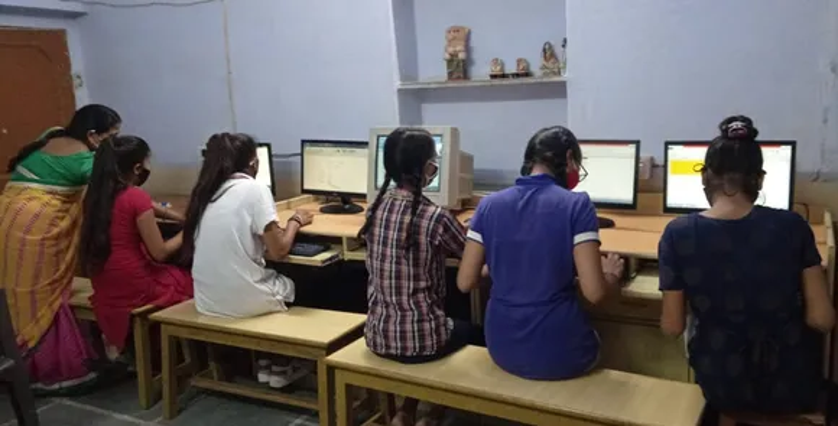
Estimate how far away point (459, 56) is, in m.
3.707
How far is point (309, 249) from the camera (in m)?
3.117
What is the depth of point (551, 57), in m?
3.496
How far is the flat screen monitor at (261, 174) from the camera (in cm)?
391.6
